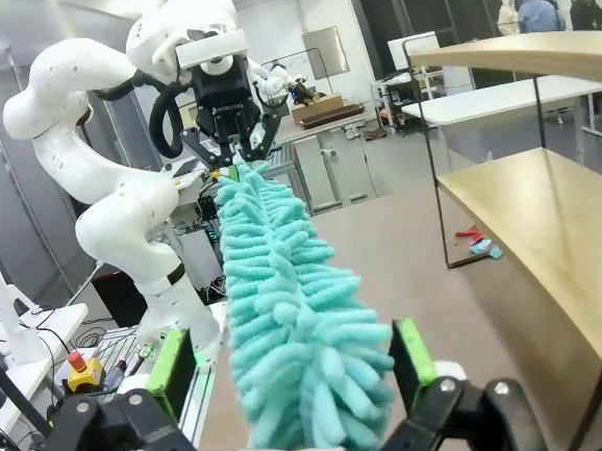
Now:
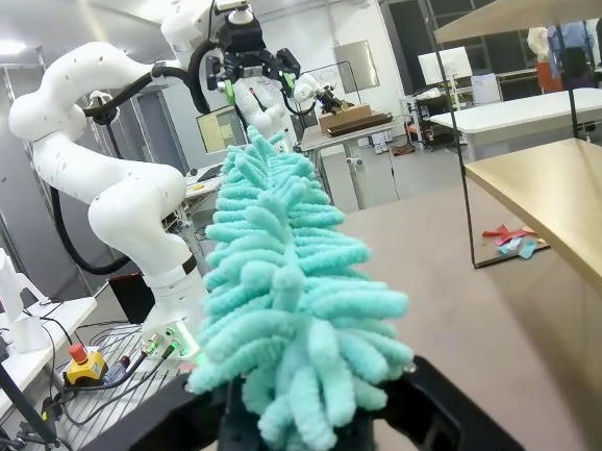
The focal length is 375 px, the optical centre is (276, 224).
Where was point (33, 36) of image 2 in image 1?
[3, 38]
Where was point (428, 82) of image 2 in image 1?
[398, 67]
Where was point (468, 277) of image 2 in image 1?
[443, 277]
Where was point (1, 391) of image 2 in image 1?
[8, 405]
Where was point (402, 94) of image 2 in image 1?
[372, 79]
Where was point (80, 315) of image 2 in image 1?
[74, 323]
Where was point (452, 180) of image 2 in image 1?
[424, 169]
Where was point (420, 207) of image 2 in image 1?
[395, 206]
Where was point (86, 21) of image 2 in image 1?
[55, 19]
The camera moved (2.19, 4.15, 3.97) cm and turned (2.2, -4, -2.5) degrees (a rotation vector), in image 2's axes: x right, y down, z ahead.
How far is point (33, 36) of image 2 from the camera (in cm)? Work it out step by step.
In image 1: (3, 38)
Lens distortion: too large to triangulate
Depth by eye ≈ 303.4 cm
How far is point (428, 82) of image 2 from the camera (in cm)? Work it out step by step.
In image 1: (398, 67)
Lens distortion: too large to triangulate
Depth by eye ≈ 496.2 cm
